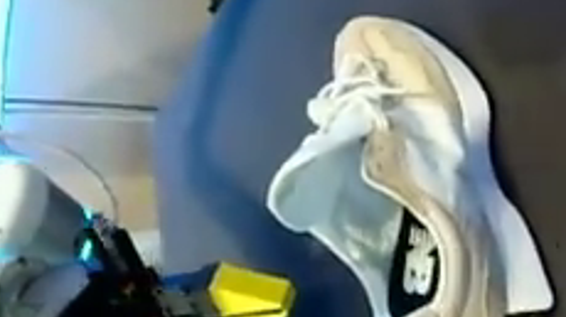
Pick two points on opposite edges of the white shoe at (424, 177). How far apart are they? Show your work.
Actual size ≈ 14.0 cm
Edge pixels: (315, 236), (489, 143)
Size in the image = √((489 − 315)² + (236 − 143)²) = 197 px
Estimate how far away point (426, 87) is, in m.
0.370
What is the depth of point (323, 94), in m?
0.395
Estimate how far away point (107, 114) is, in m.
2.198
